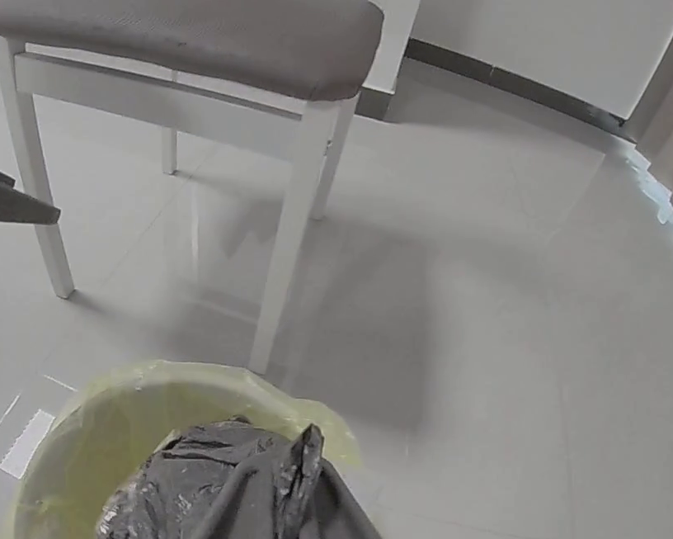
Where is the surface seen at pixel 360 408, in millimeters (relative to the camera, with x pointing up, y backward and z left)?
(-198, -606, -36)

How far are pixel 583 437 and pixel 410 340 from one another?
1.127ft

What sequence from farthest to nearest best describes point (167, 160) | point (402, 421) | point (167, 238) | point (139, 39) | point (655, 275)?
point (655, 275) → point (167, 160) → point (167, 238) → point (402, 421) → point (139, 39)

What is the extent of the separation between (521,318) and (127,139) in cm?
94.5

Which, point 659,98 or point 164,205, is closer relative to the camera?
point 164,205

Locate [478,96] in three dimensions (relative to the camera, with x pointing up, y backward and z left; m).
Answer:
(0.685, -1.631, -0.589)

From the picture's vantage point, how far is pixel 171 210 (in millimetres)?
780

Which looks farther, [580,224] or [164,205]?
[580,224]

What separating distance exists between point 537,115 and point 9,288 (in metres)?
1.89

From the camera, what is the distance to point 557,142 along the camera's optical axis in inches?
60.14

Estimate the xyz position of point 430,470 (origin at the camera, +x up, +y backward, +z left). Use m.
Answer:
(-0.276, -0.566, -0.133)

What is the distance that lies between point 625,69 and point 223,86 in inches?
78.29

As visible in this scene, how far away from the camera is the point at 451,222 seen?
97.8cm

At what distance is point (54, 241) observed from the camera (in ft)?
1.69

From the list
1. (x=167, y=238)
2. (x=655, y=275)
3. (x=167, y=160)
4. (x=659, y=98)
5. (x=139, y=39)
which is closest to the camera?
(x=139, y=39)

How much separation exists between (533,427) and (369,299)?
347 mm

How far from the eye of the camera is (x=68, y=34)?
11.03 inches

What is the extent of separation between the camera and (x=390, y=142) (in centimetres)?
117.3

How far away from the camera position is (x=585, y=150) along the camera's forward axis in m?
1.56

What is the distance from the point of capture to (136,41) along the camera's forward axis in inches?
11.03

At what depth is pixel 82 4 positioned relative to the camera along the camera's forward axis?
0.997 ft

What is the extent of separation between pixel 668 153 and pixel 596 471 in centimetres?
139.5

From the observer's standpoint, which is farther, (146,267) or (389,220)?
(389,220)
